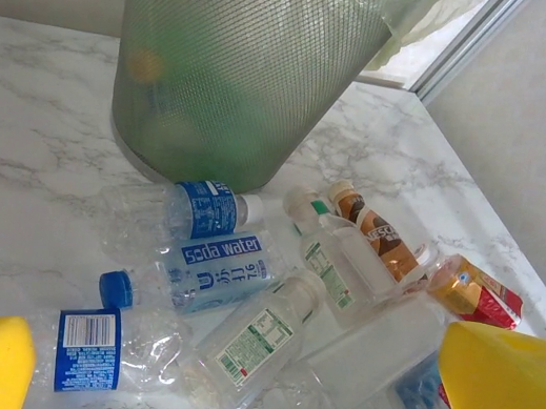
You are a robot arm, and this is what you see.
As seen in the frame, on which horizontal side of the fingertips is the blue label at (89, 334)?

Left.

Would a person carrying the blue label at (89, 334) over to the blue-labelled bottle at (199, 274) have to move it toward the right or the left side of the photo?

Right.

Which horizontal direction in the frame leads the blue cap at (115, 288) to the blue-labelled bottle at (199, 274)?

Right.

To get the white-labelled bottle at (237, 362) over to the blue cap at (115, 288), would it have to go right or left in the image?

Left.

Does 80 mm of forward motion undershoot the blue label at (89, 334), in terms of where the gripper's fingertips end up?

Yep.

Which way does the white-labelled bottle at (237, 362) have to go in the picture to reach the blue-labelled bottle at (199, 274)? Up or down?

Up.

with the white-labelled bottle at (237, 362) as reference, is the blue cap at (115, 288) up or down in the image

Up.

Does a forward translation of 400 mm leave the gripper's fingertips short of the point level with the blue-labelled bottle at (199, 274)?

Nope.

